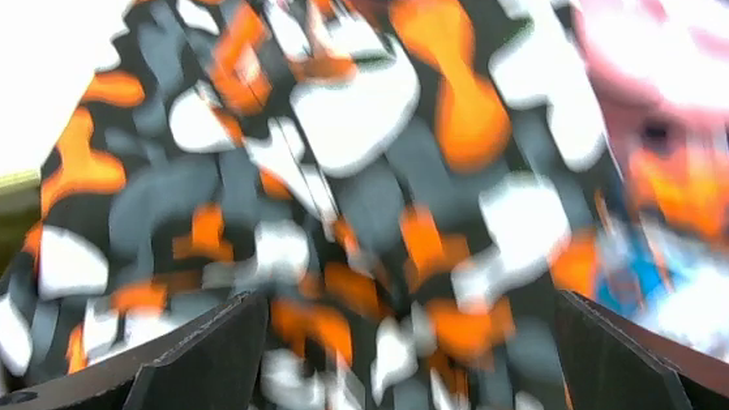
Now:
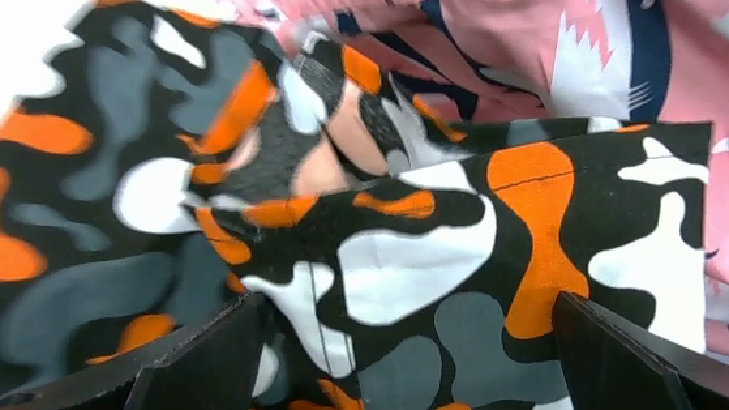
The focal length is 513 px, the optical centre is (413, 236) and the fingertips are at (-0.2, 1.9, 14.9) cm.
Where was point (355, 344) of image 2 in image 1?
[331, 186]
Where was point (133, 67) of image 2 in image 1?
[168, 40]
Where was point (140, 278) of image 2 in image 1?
[195, 180]
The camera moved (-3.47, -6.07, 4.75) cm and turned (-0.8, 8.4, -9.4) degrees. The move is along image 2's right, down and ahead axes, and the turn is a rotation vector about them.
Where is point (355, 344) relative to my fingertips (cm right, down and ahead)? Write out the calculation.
In image 1: (331, 186)
Lens distortion: small
With the camera's turn undone = (331, 186) rotated by (0.8, -8.4, 9.4) degrees = (262, 157)
Disparity in y = 157 − 344 = -187 px
Pixels from centre = 157 − 236 = -79 px
Depth = (focal length × move down − pixels from centre × move ahead) / disparity = (513 × (-6.07) − (-79) × 4.75) / (-187) = (-3113.91 − (-375.25)) / (-187) = -2738.66 / (-187) = 14.6 cm
Right of the camera = (x − centre x) × depth / focal length = (355 − 413) × 14.6 / 513 = -1.7 cm
Down from the camera = (y − centre y) × depth / focal length = (344 − 236) × 14.6 / 513 = 3.1 cm
From the fingertips = (right, down, depth) − fingertips = (-1.7, 3.1, 14.6) − (-0.2, 1.9, 14.9) = (-1.5, 1.2, -0.3) cm
Between the fingers? yes
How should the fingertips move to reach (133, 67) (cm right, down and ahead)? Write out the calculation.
In image 1: (168, 40)
Lens distortion: small
With the camera's turn undone = (168, 40) rotated by (0.8, -8.4, 9.4) degrees = (107, -32)
Disparity in y = -32 − 67 = -99 px
Pixels from centre = -32 − 236 = -268 px
Depth = (focal length × move down − pixels from centre × move ahead) / disparity = (513 × (-6.07) − (-268) × 4.75) / (-99) = (-3113.91 − (-1273)) / (-99) = -1840.91 / (-99) = 18.6 cm
Right of the camera ≈ -10.3 cm
Down from the camera ≈ -6.2 cm
From the fingertips = (right, down, depth) − fingertips = (-10.3, -6.2, 18.6) − (-0.2, 1.9, 14.9) = (-10.1, -8.1, 3.7) cm
Between the fingers? no
